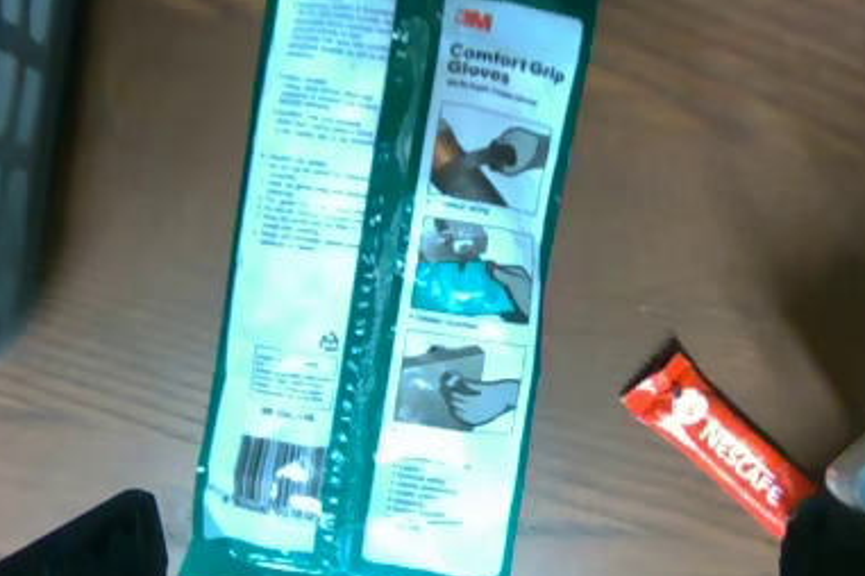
required lateral move for the small orange-edged packet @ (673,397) = right
the small orange-edged packet camera depth (mm) = 326
